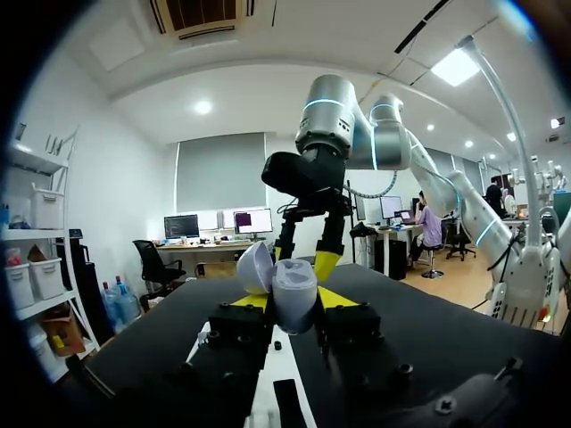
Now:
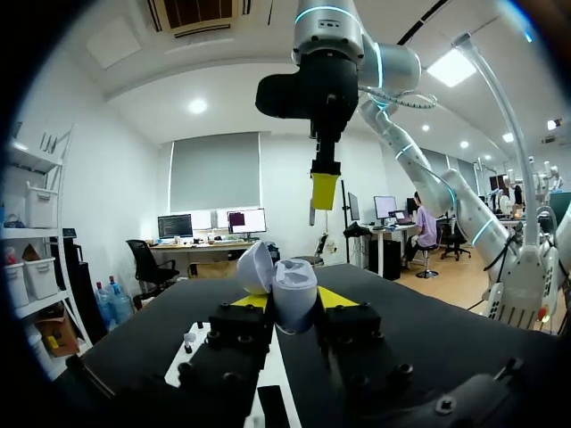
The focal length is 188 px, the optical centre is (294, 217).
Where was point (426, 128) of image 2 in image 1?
[430, 128]
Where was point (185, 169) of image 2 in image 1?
[191, 170]
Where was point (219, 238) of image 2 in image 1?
[226, 238]
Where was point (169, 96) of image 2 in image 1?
[175, 98]
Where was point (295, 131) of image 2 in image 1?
hidden
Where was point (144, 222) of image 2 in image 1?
[150, 222]
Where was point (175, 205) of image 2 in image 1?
[181, 206]
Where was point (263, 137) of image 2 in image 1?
[269, 138]
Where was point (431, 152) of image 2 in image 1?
[436, 152]
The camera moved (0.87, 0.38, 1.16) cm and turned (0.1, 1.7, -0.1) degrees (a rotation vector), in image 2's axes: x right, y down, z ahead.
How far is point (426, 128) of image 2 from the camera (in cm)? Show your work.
Match in image 1: (430, 128)
Lens distortion: too large to triangulate
Estimated depth: about 250.2 cm
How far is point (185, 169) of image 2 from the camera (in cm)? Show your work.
Match in image 1: (191, 170)
Lens distortion: too large to triangulate
Estimated depth: about 260.7 cm
